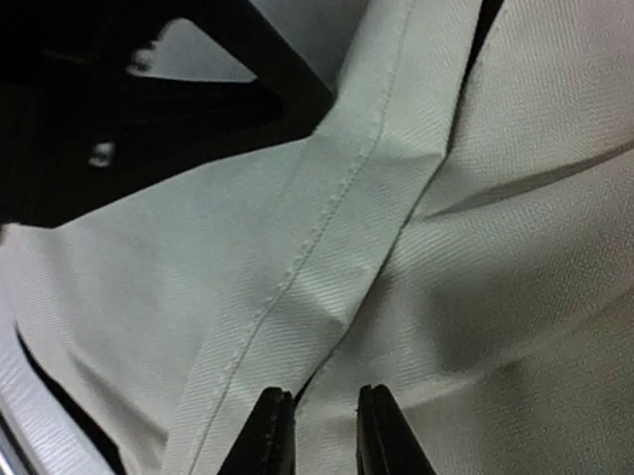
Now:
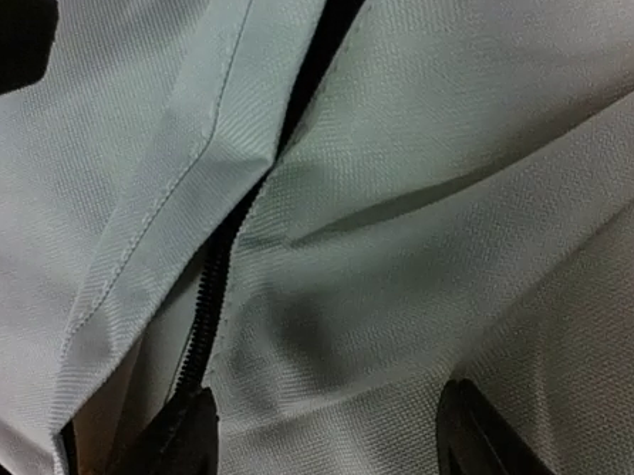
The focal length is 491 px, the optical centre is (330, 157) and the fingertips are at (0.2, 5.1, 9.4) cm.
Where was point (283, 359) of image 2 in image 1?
[410, 343]
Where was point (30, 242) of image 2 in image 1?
[174, 224]
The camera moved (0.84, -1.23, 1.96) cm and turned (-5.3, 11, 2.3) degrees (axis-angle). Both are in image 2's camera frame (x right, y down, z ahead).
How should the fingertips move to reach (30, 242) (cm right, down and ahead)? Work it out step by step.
Same point in image 1: (174, 224)
Lens distortion: too large to triangulate
Depth by eye ≈ 11.6 cm
Right of the camera ≈ -8.2 cm
Down from the camera ≈ 2.3 cm
From the fingertips = (right, down, depth) − fingertips = (-8.2, 2.3, 11.6) − (0.2, 5.1, 9.4) = (-8.4, -2.8, 2.2) cm
If I closed now, would that point be between the fingertips? no
